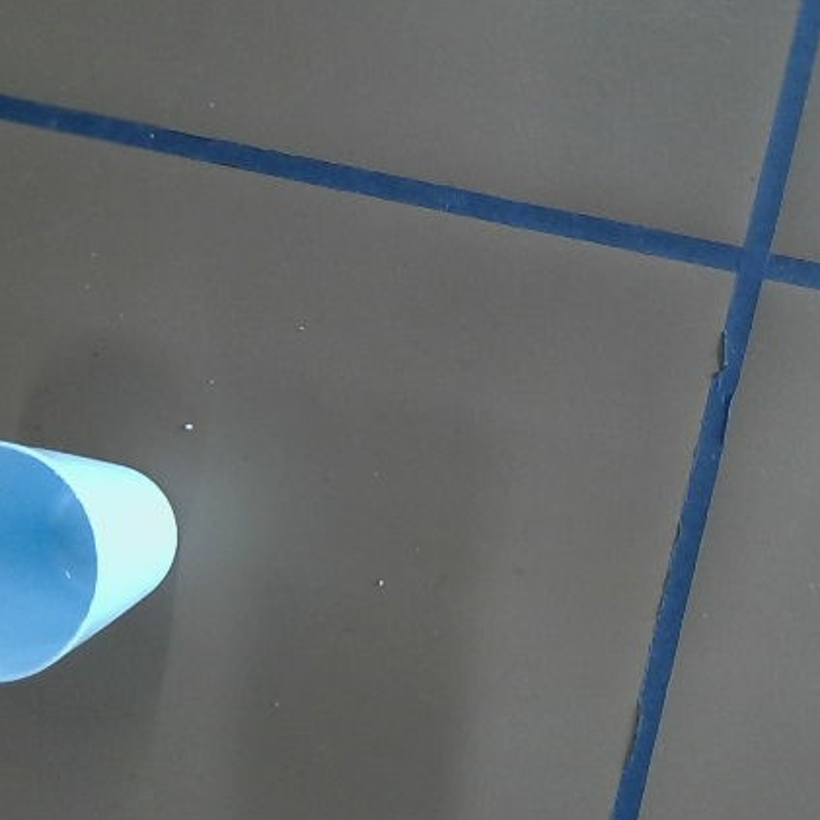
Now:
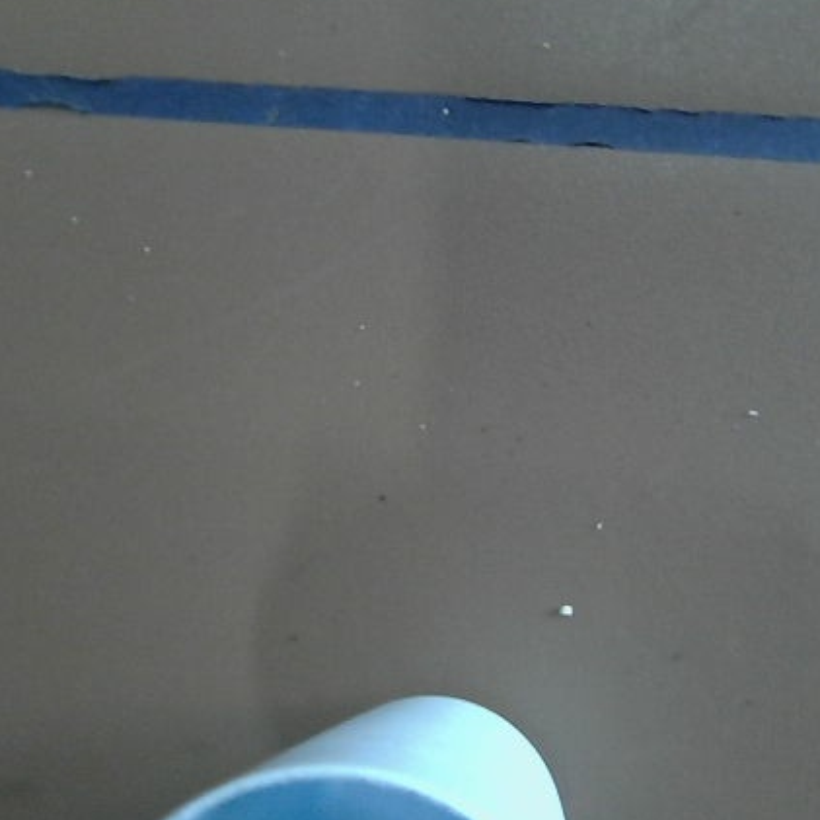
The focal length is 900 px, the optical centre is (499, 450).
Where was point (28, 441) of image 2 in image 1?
out of view
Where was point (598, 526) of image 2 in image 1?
[213, 382]
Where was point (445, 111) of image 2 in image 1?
[151, 135]
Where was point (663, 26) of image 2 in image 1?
[278, 102]
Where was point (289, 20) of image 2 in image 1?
[68, 68]
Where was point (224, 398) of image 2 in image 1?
[11, 286]
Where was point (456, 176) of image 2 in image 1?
[154, 173]
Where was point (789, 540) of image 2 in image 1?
[313, 400]
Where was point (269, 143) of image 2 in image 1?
[50, 140]
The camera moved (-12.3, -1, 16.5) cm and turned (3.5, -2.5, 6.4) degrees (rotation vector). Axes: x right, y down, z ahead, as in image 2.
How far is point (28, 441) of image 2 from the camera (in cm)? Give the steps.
In image 1: out of view, so can't triangulate
Depth by eye ≈ 21.9 cm
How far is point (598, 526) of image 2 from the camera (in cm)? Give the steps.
In image 1: (213, 382)
Lens distortion: small
With the camera's turn undone = (213, 382) rotated by (-3.5, 2.5, -6.4) degrees = (253, 467)
Parallax in x = 253 - 598 = -345 px
Pixels from centre = 253 - 499 = -246 px
Depth = (focal length * move right - pixels from centre * move ahead) / parallax = (900 * (-12.3) - (-246) * 16.5) / (-345) = (-11070 - (-4059)) / (-345) = -7011 / (-345) = 20.3 cm
